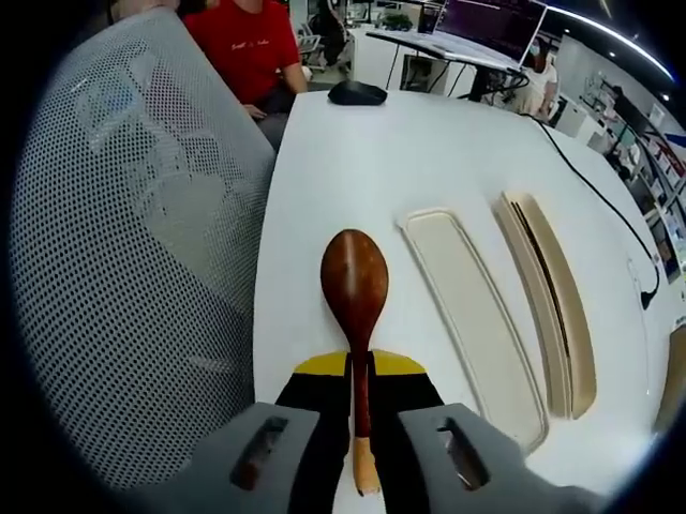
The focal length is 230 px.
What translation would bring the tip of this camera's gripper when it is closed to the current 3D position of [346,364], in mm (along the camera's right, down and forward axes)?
(-15, -6, -38)

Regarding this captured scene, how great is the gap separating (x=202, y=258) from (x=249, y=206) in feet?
0.27

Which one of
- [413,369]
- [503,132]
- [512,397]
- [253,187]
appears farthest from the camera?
[503,132]

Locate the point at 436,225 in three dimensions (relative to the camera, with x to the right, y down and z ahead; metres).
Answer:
(0.074, -0.023, 0.195)

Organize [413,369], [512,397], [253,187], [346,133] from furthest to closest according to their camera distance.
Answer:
1. [346,133]
2. [253,187]
3. [512,397]
4. [413,369]

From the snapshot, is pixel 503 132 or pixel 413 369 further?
pixel 503 132

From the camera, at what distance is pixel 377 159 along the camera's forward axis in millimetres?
244

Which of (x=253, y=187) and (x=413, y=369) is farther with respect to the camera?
(x=253, y=187)

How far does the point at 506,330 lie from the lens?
0.14 metres

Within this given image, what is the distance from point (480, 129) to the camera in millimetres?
311

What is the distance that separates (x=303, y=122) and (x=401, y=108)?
0.546 feet

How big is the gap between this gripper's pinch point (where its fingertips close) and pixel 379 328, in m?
0.02

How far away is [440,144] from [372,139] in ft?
0.31

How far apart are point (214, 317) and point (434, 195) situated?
8.86 inches

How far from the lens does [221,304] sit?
15.0 centimetres

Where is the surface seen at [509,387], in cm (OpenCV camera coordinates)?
(11.9, 10.5, 11.9)

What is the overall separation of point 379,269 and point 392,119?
27.1cm

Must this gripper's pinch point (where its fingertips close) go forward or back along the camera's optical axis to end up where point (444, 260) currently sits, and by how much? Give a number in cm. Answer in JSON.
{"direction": "forward", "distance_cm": 4.9}

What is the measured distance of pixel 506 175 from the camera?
0.803 feet

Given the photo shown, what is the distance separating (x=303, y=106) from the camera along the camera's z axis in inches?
12.99

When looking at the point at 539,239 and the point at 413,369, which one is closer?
the point at 413,369

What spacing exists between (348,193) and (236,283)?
0.13 m

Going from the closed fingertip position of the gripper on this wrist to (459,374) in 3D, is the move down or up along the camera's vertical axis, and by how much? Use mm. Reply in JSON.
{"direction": "down", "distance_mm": 31}

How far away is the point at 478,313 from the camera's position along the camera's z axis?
0.15 metres

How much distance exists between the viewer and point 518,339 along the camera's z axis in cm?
13.8

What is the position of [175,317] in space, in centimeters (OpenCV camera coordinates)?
(-11.3, 4.2, 10.5)

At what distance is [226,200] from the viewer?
0.17 meters
